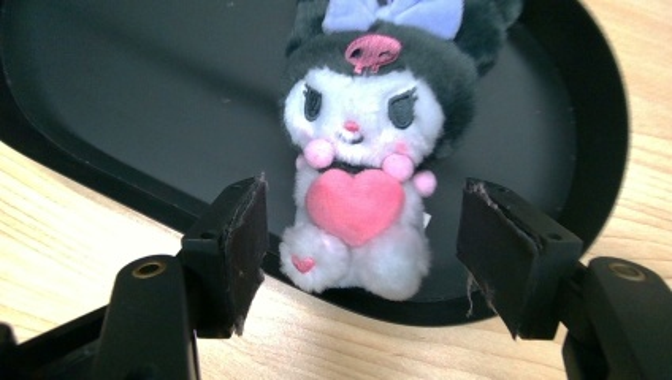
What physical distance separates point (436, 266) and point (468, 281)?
0.050 ft

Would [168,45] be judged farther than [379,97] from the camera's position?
Yes

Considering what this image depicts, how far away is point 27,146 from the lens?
152 mm

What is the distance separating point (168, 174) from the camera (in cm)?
16.6

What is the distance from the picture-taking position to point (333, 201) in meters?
0.12

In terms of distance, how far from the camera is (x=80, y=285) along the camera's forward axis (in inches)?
6.55

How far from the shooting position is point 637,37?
162 millimetres

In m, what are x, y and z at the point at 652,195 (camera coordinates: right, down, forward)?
(0.144, 0.003, 0.156)

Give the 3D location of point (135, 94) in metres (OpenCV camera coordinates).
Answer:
(-0.098, -0.047, 0.168)

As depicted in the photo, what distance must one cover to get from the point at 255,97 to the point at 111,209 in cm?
9.0

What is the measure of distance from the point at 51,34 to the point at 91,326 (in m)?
0.18

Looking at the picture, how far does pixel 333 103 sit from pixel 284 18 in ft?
0.23

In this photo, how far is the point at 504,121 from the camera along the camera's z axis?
15.9cm

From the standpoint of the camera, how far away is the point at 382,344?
0.16 meters

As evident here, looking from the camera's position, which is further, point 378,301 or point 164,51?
point 164,51

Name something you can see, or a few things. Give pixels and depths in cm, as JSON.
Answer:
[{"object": "plush toy", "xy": [360, 159], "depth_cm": 12.5}, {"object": "black oval tray", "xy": [119, 95], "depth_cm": 16.9}]

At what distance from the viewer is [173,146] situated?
166 millimetres

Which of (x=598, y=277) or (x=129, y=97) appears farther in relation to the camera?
(x=129, y=97)
